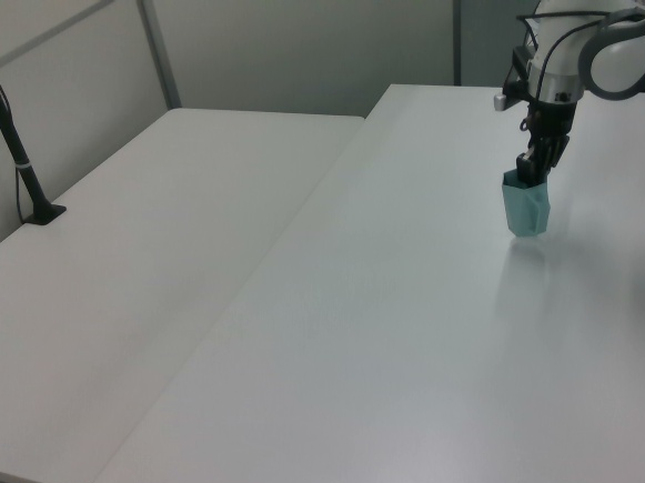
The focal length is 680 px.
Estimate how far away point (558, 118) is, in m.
1.092
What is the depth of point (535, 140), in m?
1.129
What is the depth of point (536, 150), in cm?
113.6
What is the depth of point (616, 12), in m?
0.982
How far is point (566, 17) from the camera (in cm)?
98.7
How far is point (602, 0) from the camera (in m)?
0.977
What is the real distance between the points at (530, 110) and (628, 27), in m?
0.229
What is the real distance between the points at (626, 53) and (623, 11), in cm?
11.4
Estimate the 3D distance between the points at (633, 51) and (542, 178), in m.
0.321
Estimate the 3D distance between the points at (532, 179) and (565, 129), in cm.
11.5
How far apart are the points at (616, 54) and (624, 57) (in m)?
0.010
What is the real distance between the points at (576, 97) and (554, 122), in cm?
5.2
